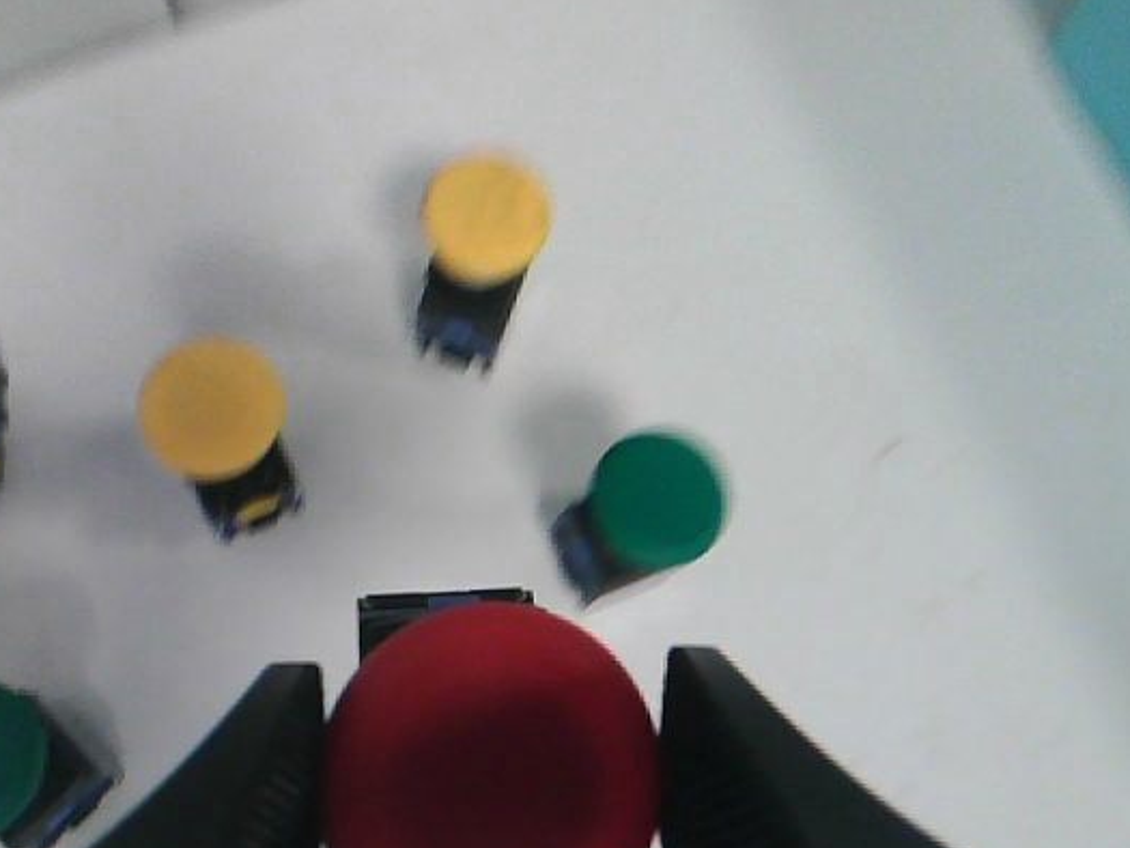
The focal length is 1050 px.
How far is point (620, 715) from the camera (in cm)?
11.1
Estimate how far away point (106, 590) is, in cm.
34.5
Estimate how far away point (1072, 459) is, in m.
0.388
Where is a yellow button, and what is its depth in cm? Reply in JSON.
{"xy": [214, 392], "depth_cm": 28.8}
